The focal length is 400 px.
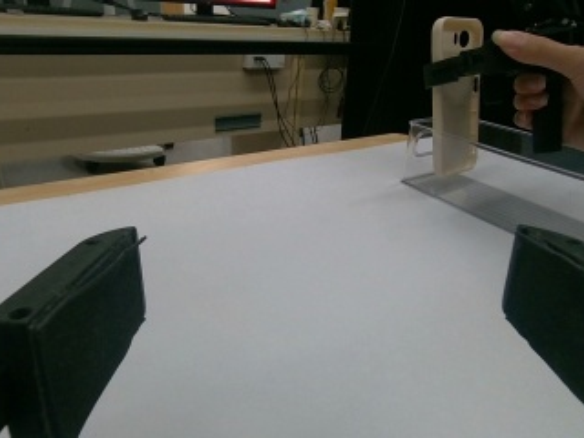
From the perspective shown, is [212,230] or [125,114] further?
[125,114]

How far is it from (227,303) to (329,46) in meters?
1.268

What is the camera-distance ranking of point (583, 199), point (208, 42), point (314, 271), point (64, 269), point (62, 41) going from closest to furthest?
point (64, 269) → point (314, 271) → point (583, 199) → point (62, 41) → point (208, 42)

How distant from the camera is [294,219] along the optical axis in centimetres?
37.5

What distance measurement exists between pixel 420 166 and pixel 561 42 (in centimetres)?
17.8

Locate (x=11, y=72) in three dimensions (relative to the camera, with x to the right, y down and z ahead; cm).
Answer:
(-83.0, -43.5, 113.1)

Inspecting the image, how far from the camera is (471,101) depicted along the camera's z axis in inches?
17.72

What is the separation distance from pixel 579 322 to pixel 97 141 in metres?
1.508

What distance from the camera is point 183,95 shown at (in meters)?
1.442

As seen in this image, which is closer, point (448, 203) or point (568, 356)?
point (568, 356)

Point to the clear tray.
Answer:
(533, 205)

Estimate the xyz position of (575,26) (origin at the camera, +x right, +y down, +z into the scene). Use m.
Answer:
(0.234, -0.159, 0.332)

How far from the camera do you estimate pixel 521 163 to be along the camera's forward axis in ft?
1.434

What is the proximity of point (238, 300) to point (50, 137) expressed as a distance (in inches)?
51.49

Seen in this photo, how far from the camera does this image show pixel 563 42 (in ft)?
1.098

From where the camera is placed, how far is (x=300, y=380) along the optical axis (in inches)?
8.25

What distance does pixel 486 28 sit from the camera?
50.95 inches

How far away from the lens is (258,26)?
1.470m
